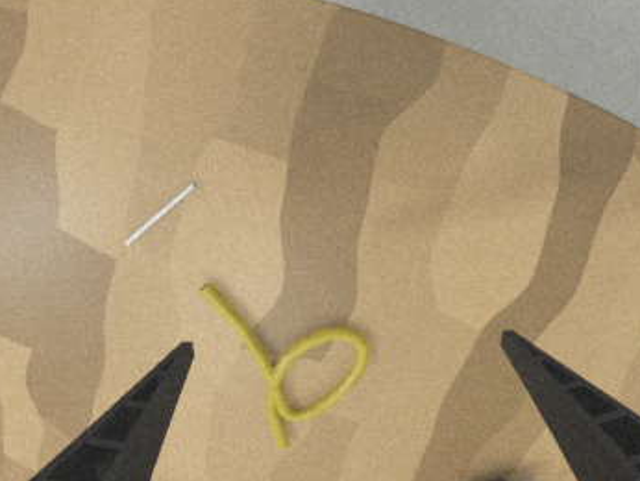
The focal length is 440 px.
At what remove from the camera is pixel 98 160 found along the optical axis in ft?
0.582

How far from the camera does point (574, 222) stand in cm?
18.9

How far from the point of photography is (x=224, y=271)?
0.633 ft

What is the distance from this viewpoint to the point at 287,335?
0.203 metres

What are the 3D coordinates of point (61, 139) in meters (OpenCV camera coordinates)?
(-0.118, -0.043, 0.174)

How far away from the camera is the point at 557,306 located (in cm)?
20.2

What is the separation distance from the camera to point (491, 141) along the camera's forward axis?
17.7cm

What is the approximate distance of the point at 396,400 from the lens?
216mm

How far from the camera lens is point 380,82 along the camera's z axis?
0.169 meters

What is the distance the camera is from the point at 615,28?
73.0 cm

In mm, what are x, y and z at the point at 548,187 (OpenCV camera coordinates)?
(105, -22, 183)

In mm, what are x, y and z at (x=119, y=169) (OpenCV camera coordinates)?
(-88, -30, 179)
